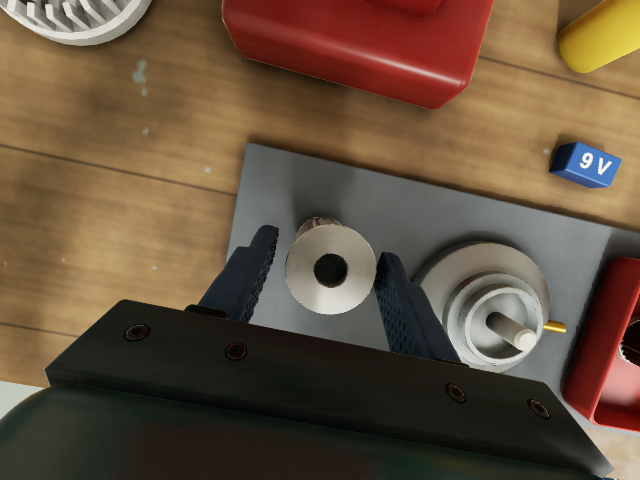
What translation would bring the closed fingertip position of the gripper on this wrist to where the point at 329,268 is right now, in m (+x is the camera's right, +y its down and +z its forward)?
(0.002, 0.010, 0.015)

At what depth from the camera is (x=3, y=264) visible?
0.763ft

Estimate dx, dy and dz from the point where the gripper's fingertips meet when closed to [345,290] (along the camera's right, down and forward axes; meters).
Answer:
(0.009, 0.017, -0.022)

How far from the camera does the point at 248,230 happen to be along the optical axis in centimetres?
22.5

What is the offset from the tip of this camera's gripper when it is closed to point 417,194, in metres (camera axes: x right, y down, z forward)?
(0.080, -0.048, 0.073)

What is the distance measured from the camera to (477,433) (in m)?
0.052

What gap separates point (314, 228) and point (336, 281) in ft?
0.104

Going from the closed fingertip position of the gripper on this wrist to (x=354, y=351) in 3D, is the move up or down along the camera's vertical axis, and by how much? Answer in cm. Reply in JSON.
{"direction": "down", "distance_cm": 1.9}

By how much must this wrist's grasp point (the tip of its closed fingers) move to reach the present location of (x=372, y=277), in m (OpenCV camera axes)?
(0.022, 0.011, -0.022)

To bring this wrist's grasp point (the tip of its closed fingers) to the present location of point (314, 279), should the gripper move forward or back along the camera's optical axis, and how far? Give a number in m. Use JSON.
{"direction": "back", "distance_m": 0.023}

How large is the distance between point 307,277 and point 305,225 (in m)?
0.096

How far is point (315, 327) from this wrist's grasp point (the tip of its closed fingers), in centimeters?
11.3

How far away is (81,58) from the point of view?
21.3 centimetres

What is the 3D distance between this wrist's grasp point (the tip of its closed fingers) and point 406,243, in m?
0.107

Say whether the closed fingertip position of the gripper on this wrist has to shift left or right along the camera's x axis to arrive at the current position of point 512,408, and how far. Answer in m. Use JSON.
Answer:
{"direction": "right", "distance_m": 0.040}

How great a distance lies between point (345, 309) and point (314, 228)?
0.145 feet

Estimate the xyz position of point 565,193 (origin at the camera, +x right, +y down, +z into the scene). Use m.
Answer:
(0.230, -0.043, 0.243)

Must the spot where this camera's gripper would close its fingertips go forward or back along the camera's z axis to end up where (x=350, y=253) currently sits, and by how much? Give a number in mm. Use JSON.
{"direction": "back", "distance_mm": 24}

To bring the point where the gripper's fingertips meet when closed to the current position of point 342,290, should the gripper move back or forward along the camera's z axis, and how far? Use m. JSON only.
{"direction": "back", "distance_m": 0.022}

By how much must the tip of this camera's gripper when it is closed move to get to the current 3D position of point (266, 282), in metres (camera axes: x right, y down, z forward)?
(-0.052, 0.030, 0.079)
